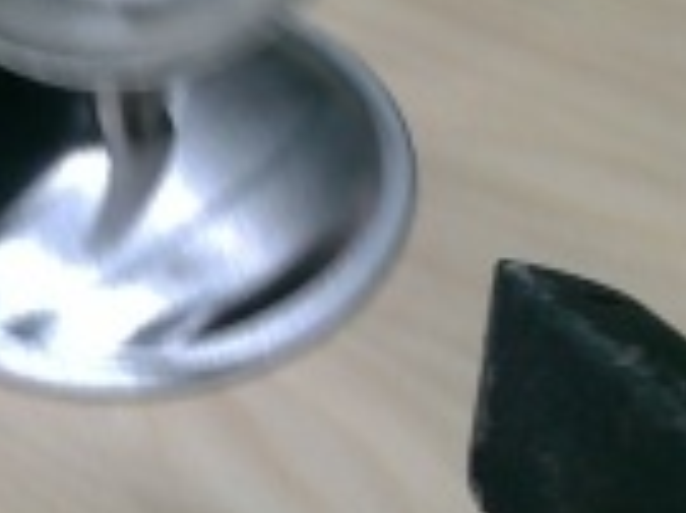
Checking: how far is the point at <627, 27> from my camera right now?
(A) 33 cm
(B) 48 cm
(A) 33 cm
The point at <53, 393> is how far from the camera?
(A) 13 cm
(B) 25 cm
(B) 25 cm
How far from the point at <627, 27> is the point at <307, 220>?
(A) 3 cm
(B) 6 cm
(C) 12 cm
(C) 12 cm
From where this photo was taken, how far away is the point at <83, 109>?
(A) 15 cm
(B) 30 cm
(B) 30 cm
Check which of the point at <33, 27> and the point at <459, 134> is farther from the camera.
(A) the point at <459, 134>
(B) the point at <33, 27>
(A) the point at <459, 134>
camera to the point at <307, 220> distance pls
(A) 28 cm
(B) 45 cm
(A) 28 cm
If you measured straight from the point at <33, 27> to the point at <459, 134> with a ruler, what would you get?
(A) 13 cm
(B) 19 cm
(A) 13 cm
